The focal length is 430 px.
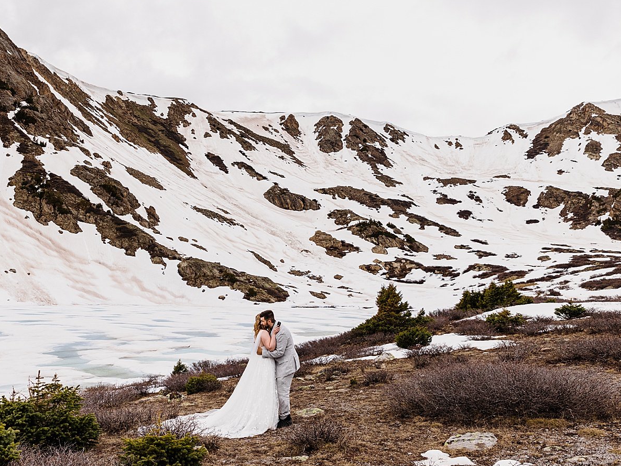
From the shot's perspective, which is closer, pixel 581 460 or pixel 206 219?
pixel 581 460

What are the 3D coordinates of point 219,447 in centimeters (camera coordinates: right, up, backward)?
(-129, -298, -614)

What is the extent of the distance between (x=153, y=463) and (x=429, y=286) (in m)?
59.3

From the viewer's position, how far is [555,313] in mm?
17173

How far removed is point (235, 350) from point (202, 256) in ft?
107

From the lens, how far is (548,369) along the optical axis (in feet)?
24.2

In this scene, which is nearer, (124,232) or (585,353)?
(585,353)

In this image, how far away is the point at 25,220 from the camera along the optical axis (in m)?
42.6

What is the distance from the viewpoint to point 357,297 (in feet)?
171

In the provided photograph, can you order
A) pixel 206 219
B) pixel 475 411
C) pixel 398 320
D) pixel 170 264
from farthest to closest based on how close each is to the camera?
pixel 206 219
pixel 170 264
pixel 398 320
pixel 475 411

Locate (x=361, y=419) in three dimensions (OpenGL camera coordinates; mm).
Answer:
(777, -2951, -7160)

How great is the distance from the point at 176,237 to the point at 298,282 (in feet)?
52.6

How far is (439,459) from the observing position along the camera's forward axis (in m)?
5.09

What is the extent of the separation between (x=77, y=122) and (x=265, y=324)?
71.0 metres

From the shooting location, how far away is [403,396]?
23.9 feet

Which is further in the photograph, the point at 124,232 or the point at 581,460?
the point at 124,232

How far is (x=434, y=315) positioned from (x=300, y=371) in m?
13.2

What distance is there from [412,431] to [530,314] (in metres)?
14.1

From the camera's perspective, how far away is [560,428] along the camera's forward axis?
589 centimetres

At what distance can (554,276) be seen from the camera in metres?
47.6

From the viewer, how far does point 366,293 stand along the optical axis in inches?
2194

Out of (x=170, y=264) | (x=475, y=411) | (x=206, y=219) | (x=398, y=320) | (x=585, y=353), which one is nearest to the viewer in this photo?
(x=475, y=411)

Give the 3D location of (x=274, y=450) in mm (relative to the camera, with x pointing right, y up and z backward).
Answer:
(-502, -2897, -5966)
